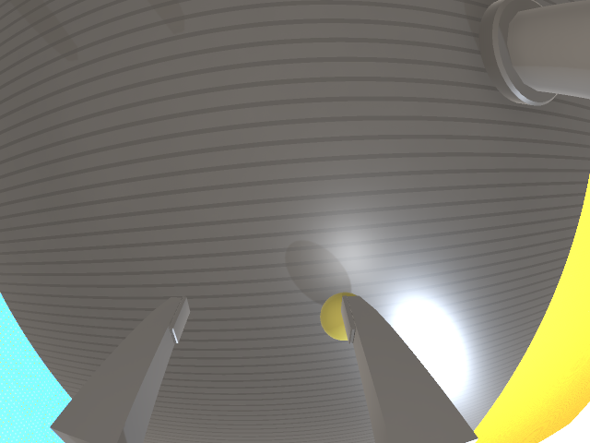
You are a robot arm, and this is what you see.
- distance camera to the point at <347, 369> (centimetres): 29.1
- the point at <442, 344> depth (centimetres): 28.7
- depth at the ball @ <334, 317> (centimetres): 21.6
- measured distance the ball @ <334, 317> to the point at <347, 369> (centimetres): 11.8
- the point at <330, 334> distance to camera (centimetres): 22.2
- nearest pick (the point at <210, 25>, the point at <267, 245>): point at <210, 25>
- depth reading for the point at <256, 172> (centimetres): 20.2
